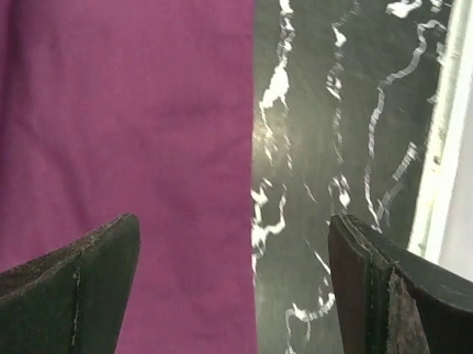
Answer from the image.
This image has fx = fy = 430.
[request] Hey, is the large purple cloth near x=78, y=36 within 16 in of your fingertips right now?
[reply] yes
